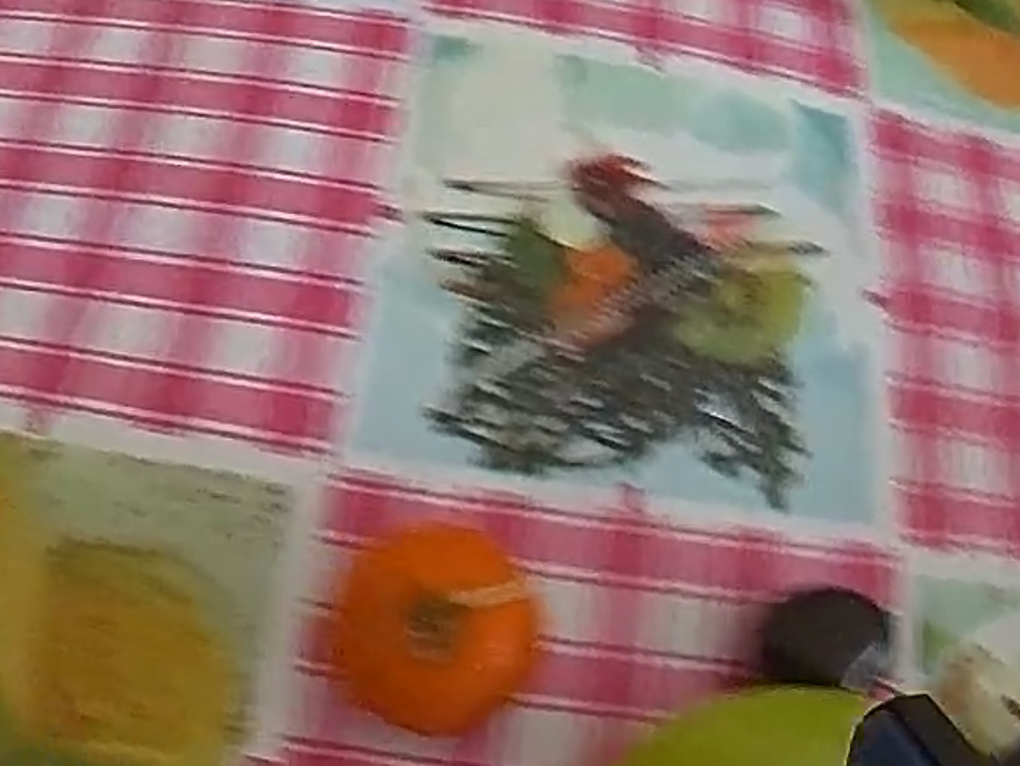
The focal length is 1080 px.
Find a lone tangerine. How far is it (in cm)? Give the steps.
Position in the image: (435, 628)
Edge pixels: (338, 581), (533, 673)
Apparent span = √((533 - 338)² + (673 - 581)²) = 216 px
True span ≈ 3.6 cm
Distance from the camera = focal length · true span / apparent span = 1080 · 3.6 / 216 = 18.0 cm
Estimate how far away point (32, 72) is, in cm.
25.4
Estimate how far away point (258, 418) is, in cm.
21.7
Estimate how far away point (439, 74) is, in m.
0.259
